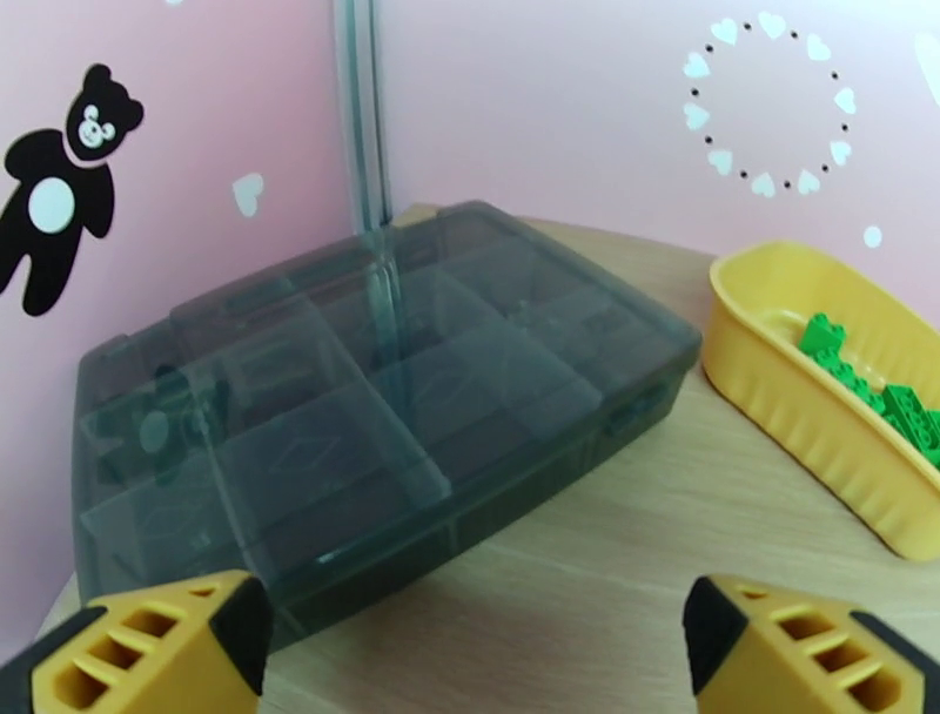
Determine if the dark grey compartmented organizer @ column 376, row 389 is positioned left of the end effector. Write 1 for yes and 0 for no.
1
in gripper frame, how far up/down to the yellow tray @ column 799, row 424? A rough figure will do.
Move 4 centimeters down.
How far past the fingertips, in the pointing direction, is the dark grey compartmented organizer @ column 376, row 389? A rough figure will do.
I'd say 11 centimeters.
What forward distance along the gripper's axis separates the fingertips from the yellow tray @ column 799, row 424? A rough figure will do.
Around 12 centimeters forward.
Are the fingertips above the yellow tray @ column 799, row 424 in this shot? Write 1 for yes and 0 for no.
0.
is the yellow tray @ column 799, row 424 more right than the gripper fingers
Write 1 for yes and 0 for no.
1
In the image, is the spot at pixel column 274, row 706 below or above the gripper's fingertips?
In the image, the spot at pixel column 274, row 706 is below the gripper's fingertips.
